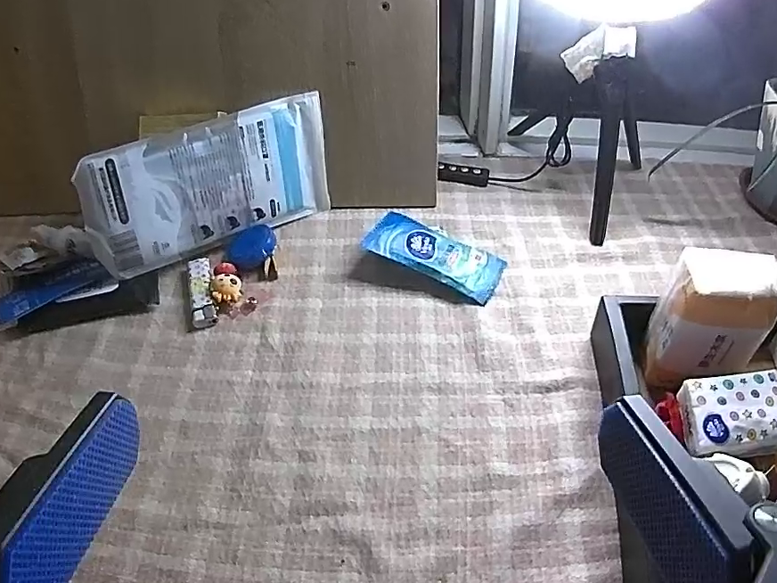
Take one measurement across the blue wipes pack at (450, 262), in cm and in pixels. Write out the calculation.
Actual size ≈ 12.4 cm
Opposite edges: (374, 226), (497, 285)
Apparent size = √((497 - 374)² + (285 - 226)²) = 136 px
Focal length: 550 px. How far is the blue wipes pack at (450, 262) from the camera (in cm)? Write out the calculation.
Depth = focal length · actual size / apparent size = 550 · 12.4 / 136 = 50.1 cm
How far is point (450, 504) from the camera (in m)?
0.325
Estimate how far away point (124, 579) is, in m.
0.280
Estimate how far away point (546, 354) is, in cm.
41.5
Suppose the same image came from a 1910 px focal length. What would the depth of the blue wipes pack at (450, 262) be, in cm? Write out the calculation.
Depth = focal length · actual size / apparent size = 1910 · 12.4 / 136 = 174.1 cm
